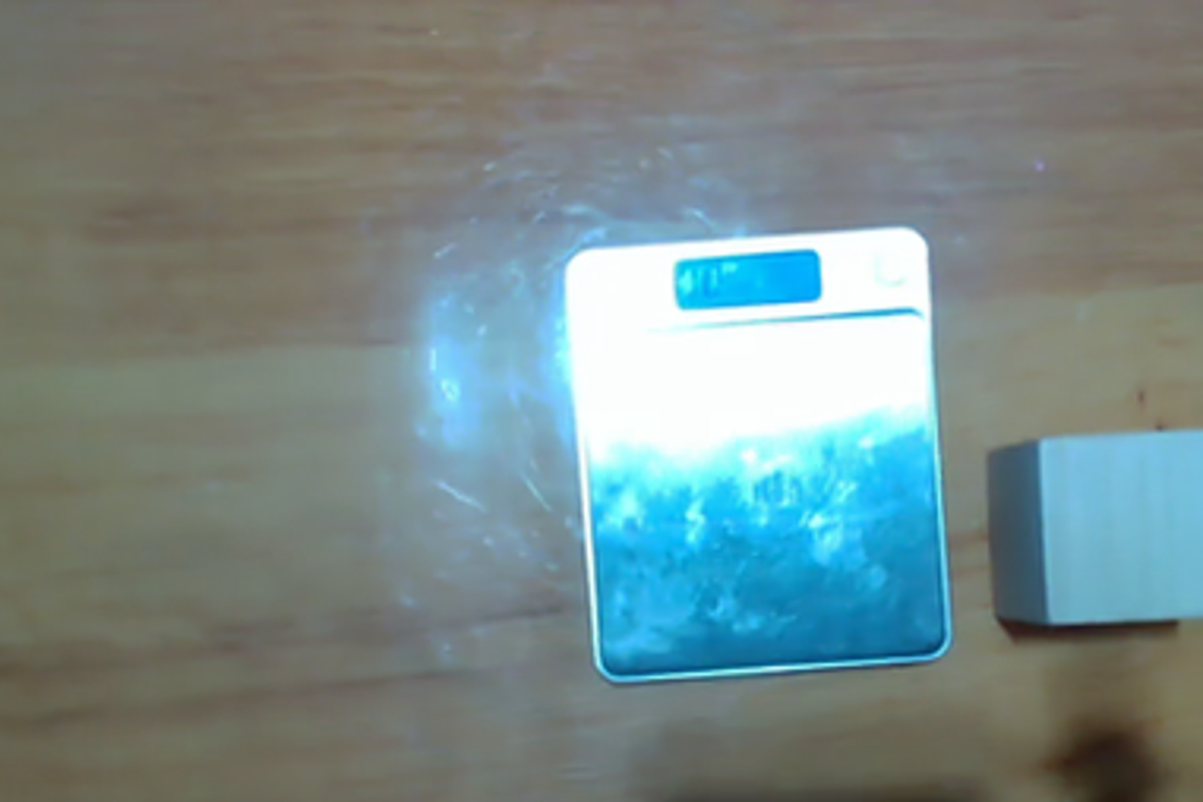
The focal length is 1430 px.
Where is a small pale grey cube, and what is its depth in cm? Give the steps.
Pixel: (1103, 500)
Edges: (1104, 438), (1113, 624)
Apparent span = √((1113 - 1104)² + (624 - 438)²) = 186 px
Physical span ≈ 4.9 cm
Depth = focal length × physical span / apparent span = 1430 × 4.9 / 186 = 37.7 cm
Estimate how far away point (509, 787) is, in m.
0.43
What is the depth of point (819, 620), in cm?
41.8
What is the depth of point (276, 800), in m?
0.43
